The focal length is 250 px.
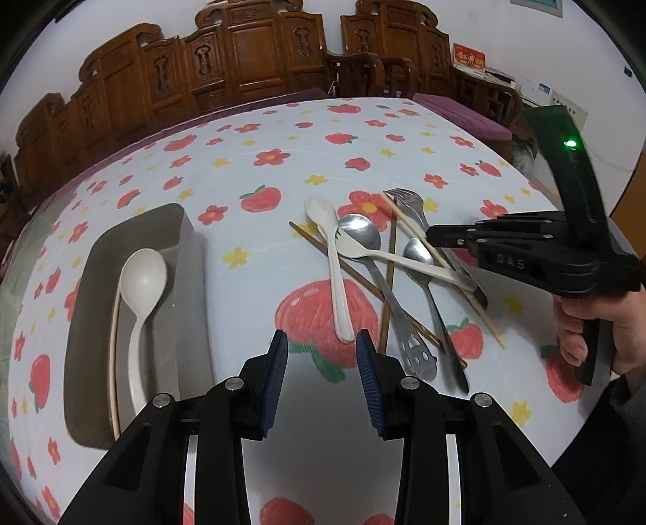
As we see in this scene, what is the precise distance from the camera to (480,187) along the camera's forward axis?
30.1cm

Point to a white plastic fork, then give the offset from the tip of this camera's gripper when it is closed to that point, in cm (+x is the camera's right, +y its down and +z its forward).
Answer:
(403,258), offset (7.2, -4.9, 7.9)

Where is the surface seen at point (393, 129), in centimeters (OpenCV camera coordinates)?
(14.0, -28.6, 41.4)

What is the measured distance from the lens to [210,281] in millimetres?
212

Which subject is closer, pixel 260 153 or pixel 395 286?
pixel 395 286

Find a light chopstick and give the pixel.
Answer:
[112, 351]

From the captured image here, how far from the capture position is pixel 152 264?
0.193m

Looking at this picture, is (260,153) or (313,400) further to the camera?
(260,153)

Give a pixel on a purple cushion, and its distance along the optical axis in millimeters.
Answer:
[472, 117], 807 millimeters

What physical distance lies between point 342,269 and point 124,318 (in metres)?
0.222

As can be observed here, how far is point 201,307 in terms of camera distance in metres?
0.184

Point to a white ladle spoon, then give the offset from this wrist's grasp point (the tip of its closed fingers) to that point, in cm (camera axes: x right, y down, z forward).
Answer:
(141, 282), offset (-16.8, -2.7, 5.6)

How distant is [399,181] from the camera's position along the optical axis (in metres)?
0.297

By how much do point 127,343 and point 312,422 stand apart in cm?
17.9

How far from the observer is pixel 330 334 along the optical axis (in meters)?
0.182

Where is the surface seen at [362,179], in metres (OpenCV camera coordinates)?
(0.052, -0.122, 0.299)

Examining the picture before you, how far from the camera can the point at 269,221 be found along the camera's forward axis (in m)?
0.255

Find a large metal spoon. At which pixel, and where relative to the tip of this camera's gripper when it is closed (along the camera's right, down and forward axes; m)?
[363, 234], offset (0.038, -0.072, 0.093)

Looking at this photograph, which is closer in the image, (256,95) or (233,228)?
(233,228)

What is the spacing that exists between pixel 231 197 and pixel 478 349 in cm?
31.1

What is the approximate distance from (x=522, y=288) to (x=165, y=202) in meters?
0.461

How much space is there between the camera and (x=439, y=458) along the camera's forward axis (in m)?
0.045

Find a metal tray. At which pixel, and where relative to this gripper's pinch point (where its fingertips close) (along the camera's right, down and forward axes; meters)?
(194, 258), offset (-0.110, -0.048, 0.062)
